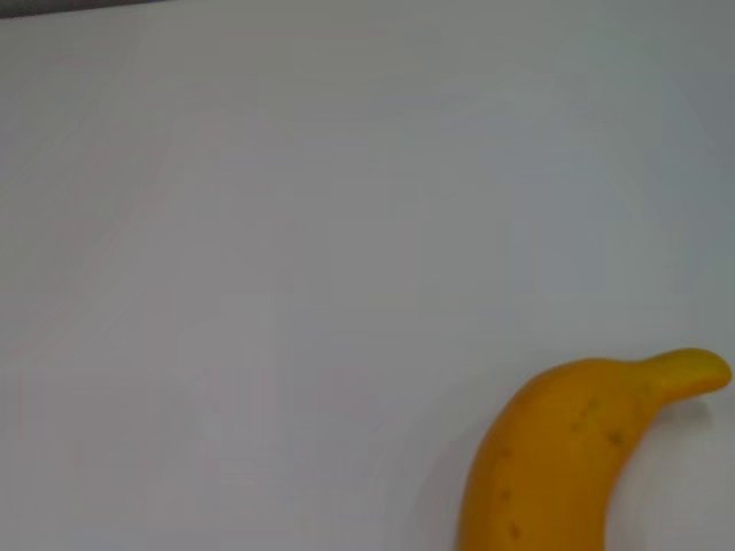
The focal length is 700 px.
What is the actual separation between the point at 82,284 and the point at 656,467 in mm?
231

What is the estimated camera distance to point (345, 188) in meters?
0.329

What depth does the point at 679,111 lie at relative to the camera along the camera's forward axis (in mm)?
350

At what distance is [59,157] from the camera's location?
36.2 cm

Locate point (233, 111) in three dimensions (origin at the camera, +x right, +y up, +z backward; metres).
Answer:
(-0.068, 0.090, -0.379)

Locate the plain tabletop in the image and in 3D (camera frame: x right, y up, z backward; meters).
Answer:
(288,230), at (-0.032, 0.022, -0.311)

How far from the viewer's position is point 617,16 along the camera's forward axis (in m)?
0.415

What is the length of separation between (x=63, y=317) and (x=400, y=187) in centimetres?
15.6

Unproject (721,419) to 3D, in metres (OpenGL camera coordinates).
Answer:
(0.118, -0.046, -0.231)

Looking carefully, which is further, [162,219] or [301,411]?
[162,219]

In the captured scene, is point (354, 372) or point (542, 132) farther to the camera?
point (542, 132)

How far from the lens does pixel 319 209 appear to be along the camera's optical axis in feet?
1.049

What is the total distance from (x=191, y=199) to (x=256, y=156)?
0.041 meters

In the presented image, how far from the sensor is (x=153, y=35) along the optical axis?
1.450 feet

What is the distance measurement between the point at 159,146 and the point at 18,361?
0.138 m

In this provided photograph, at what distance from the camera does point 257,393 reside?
0.252 meters

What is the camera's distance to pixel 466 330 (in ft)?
0.868
